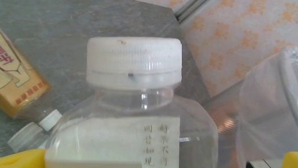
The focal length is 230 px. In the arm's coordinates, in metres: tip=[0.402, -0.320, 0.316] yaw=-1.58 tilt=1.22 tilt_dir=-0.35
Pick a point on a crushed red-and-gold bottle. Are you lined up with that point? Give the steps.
Crushed red-and-gold bottle: pixel (7, 73)
Spot straight below the gripper: (165, 161)
Gap right in the picture ≈ -0.064 m
Gap up in the picture ≈ 0.150 m
Picture right, in the arm's axes = (cos(yaw), sin(yaw)) = (cos(-1.58), sin(-1.58)) = (-0.009, -1.000)
Picture up, in the arm's axes = (-sin(yaw), cos(yaw)) = (1.000, -0.009)
Move = gap right · picture right + gap up · picture up = -0.064 · (-0.009, -1.000) + 0.150 · (1.000, -0.009) = (0.151, 0.063) m
Goal = tip + move = (0.402, -0.320) + (0.151, 0.063) = (0.553, -0.257) m
Distance to move = √(0.151² + 0.063²) = 0.164 m
Lined up (within 0.02 m)? 0.164 ≥ 0.02, so no
